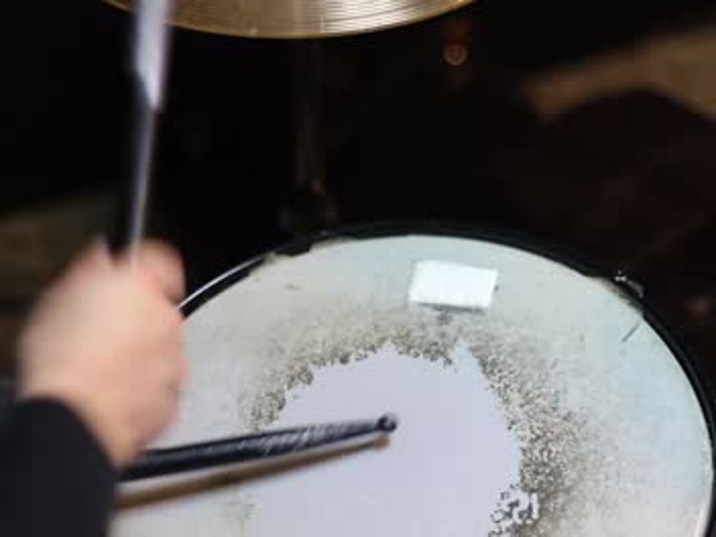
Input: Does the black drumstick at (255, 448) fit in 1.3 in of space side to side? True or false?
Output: True.
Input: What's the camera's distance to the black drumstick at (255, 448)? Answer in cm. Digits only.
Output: 120.5
